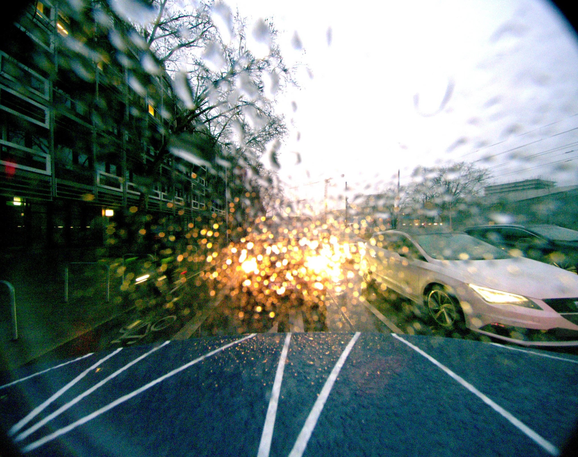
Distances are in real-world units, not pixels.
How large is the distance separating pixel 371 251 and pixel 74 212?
2645 centimetres

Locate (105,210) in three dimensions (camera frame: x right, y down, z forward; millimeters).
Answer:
(-14623, -1621, 16090)

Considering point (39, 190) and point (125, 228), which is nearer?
point (39, 190)

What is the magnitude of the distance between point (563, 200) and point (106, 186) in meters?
56.9

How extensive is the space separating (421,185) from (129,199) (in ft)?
212

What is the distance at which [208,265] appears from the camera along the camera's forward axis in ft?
31.8

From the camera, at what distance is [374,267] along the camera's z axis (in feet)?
16.3

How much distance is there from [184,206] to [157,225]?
4.18m

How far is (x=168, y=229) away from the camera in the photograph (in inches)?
973

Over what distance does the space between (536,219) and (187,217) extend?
2208 inches

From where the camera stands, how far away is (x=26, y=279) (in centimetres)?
660

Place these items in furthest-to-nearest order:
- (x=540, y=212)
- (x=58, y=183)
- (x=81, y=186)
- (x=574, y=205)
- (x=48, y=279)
(x=540, y=212) > (x=574, y=205) > (x=81, y=186) > (x=58, y=183) > (x=48, y=279)

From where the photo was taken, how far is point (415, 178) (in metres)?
56.9

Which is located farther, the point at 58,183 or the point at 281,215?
the point at 281,215

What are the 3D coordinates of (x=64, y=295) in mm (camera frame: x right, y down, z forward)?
(-5793, 1669, 5219)

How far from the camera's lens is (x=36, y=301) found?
4783 millimetres

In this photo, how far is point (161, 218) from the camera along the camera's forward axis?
76.2 ft

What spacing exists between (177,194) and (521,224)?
56921 mm

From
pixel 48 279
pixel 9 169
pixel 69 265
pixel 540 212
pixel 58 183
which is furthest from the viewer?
pixel 540 212

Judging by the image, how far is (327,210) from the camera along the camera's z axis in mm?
46795

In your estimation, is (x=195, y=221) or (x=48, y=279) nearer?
(x=48, y=279)

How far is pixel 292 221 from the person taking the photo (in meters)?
5.53

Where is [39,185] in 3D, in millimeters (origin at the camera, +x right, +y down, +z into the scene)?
(-13071, -2379, 10588)
